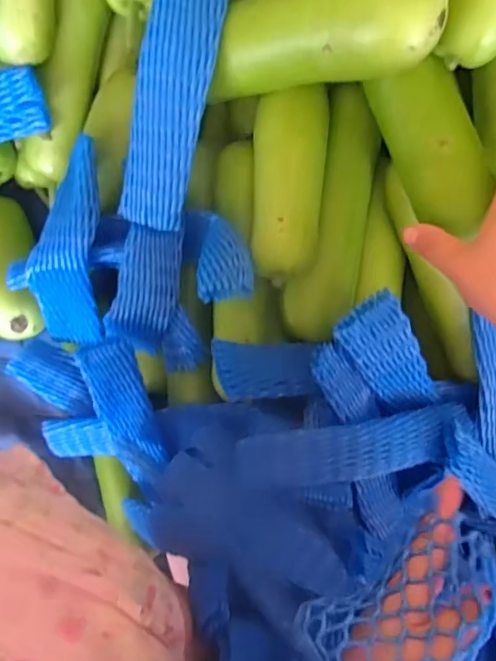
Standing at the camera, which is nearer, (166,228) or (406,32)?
(406,32)

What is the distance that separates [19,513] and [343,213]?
0.344m

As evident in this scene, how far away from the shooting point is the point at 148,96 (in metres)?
0.415

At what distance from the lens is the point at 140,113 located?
41.9 centimetres

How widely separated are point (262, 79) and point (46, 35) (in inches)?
7.30

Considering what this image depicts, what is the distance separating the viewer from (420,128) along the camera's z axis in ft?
1.330

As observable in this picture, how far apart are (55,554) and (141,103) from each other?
0.320 meters

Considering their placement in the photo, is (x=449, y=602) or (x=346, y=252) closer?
(x=449, y=602)

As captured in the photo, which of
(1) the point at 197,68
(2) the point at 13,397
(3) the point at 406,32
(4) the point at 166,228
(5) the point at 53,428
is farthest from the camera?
(2) the point at 13,397

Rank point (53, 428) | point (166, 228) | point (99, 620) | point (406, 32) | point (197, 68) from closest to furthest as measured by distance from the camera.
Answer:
1. point (99, 620)
2. point (406, 32)
3. point (197, 68)
4. point (166, 228)
5. point (53, 428)

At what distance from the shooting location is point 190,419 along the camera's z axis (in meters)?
0.497

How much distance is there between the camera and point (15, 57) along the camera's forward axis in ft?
1.463

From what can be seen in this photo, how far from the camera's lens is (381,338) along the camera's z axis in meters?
0.413

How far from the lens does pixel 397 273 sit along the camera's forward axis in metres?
0.523

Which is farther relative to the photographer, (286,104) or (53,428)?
(53,428)

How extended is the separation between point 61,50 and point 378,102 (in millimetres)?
270

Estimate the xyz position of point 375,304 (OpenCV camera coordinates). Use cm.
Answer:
(9.3, -1.7, 40.8)

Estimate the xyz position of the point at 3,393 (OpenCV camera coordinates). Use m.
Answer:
(-0.279, 0.073, 0.592)

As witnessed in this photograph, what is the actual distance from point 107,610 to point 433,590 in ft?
0.600

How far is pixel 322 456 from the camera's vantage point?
0.413 m

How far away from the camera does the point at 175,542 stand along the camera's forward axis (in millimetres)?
447

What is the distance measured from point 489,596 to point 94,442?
373 mm

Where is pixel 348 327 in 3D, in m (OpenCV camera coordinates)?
(0.073, 0.000, 0.403)
